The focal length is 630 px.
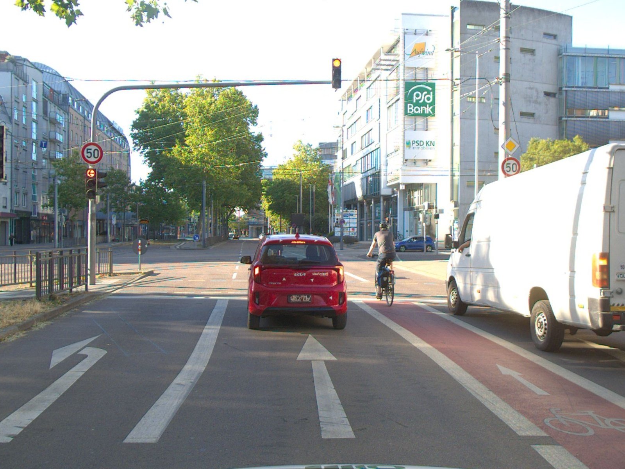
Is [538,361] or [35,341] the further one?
[35,341]

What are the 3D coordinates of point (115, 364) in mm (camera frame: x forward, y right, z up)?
(7236, -2243, -1406)

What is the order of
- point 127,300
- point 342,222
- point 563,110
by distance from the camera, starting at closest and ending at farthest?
point 127,300 < point 342,222 < point 563,110

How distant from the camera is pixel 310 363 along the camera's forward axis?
24.4 feet

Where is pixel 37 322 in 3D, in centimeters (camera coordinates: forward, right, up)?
(1019, -441, -134)

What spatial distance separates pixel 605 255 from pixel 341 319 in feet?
13.9

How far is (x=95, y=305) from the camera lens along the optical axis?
42.0ft

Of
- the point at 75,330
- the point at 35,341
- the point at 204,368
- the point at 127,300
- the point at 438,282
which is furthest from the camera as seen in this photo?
the point at 438,282

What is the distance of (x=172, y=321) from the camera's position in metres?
10.9

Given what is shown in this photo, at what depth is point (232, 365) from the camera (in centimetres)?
736

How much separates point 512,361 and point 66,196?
65.6 m

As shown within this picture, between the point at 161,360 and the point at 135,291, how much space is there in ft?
28.8

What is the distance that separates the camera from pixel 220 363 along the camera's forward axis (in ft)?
24.4

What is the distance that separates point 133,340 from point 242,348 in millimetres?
1609

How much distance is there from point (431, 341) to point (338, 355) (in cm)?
183

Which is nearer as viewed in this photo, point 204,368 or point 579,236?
point 204,368

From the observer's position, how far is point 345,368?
7.19 metres

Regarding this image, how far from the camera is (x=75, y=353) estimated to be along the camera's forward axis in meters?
7.92

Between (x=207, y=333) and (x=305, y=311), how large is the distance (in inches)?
63.9

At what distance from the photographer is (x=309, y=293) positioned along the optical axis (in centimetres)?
986

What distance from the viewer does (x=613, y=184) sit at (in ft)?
24.5

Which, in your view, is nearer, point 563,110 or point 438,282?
point 438,282

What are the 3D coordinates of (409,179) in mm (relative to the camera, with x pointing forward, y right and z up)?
(71712, 11007, 5901)
